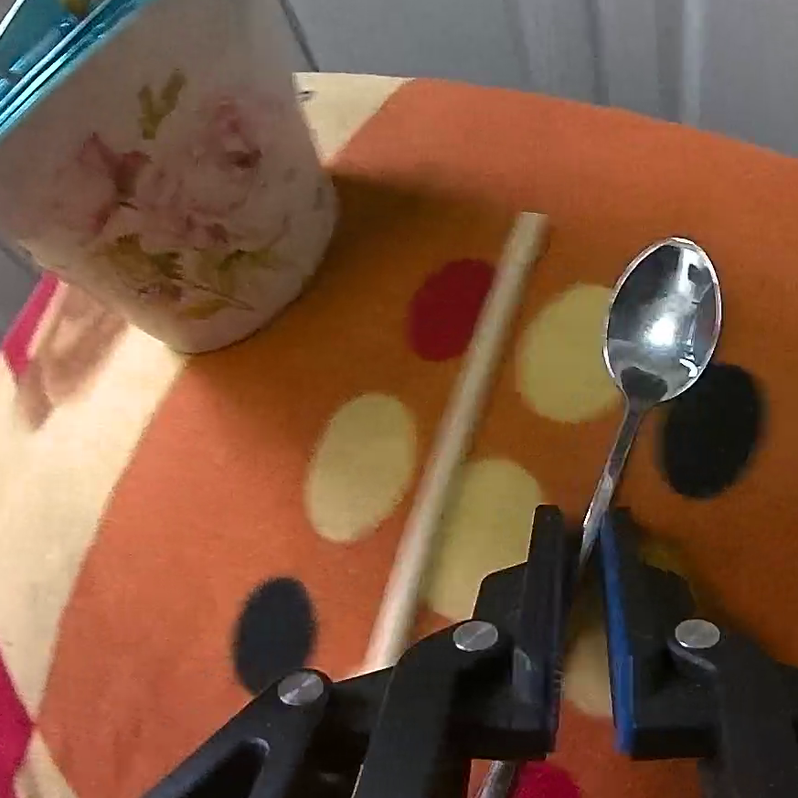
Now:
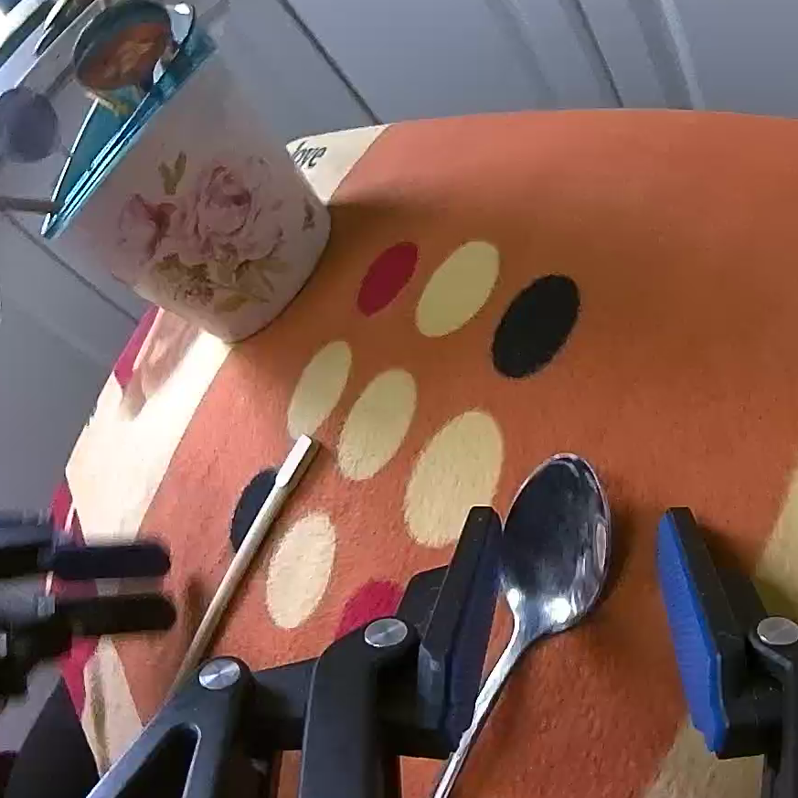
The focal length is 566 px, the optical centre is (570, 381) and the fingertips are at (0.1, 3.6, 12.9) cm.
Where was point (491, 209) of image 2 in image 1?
[598, 239]
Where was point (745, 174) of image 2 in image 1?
out of view
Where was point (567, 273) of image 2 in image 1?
[745, 366]
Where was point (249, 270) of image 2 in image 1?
[237, 265]
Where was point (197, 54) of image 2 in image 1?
out of view
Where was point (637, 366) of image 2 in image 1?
out of view
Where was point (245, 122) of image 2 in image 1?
[268, 41]
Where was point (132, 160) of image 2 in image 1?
[93, 73]
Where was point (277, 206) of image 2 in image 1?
[289, 176]
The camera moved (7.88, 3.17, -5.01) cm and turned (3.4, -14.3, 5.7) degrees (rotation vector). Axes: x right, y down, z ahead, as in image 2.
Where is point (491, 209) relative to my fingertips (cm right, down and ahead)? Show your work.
Same point in image 1: (598, 239)
Lens distortion: small
Without the rotation = (598, 239) rotated by (-3.4, 14.3, -5.7) degrees = (730, 260)
Parallax in x = 730 - 491 = 239 px
Pixels from centre = 730 - 570 = 160 px
Depth = (focal length * move right - pixels from centre * move ahead) / parallax = (566 * 7.88 - 160 * (-5.01)) / 239 = (4460.08 - (-801.6)) / 239 = 5261.68 / 239 = 22.0 cm
Right of the camera: about -3.2 cm
Down from the camera: about -6.9 cm
From the fingertips = (right, down, depth) - fingertips = (-3.2, -6.9, 22.0) - (0.1, 3.6, 12.9) = (-3.3, -10.5, 9.1) cm
Between the fingers? no
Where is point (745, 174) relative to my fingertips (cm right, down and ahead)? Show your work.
Same point in image 1: out of view, so can't triangulate
Estimated depth: about 17.1 cm
Right of the camera: about 5.8 cm
Down from the camera: about -6.8 cm
From the fingertips = (right, down, depth) - fingertips = (5.8, -6.8, 17.1) - (0.1, 3.6, 12.9) = (5.7, -10.4, 4.2) cm
Between the fingers? no
